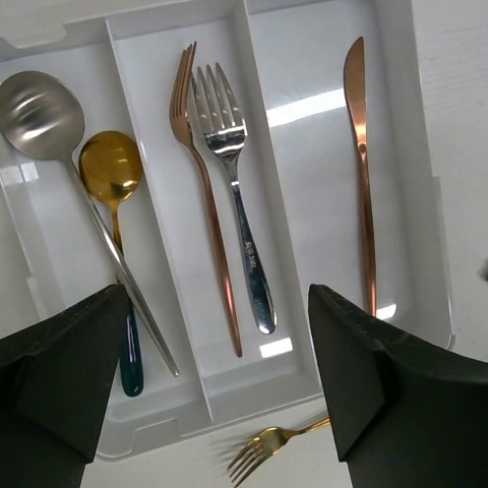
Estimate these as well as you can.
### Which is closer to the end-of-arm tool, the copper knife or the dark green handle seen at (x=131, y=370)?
dark green handle

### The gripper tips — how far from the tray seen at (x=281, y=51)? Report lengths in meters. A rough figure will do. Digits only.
0.19

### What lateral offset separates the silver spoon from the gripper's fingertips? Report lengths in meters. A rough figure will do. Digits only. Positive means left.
+0.10

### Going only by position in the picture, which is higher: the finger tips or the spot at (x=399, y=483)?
the finger tips

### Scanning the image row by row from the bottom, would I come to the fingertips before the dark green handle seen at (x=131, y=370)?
no

